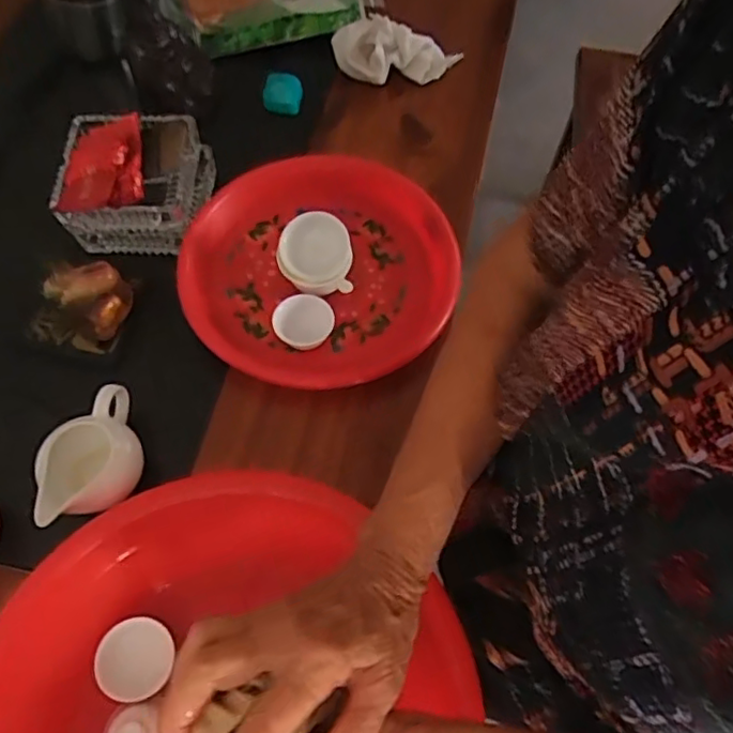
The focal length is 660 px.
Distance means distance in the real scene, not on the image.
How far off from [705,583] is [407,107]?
2.063 ft

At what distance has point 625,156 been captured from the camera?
0.902 feet

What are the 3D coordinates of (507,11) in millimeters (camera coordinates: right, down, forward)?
(175, -439, 823)

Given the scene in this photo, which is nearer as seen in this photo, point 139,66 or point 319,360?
point 319,360

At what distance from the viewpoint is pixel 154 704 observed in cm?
45.1

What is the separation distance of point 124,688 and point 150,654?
0.03 meters

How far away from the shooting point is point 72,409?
592mm

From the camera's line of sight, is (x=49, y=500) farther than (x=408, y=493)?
Yes

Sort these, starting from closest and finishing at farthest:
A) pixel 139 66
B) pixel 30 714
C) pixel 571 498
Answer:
pixel 571 498
pixel 30 714
pixel 139 66

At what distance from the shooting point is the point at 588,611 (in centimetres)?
29.0

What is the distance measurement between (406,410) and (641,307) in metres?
0.38

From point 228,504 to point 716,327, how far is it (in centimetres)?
34.1

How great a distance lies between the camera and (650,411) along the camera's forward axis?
248mm

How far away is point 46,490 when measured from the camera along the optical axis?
19.27 inches

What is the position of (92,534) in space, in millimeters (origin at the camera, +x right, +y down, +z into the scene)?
(-181, 111, 435)

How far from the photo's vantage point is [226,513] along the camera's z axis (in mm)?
464

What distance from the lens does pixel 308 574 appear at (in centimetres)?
51.8

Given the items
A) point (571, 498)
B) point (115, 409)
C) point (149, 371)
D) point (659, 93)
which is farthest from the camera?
point (149, 371)

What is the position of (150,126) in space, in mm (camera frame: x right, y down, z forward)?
(-211, -234, 656)

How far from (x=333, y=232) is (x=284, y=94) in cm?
24.3

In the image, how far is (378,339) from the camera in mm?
605

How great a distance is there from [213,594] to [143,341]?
0.800 ft

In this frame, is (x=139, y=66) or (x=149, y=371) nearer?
(x=149, y=371)
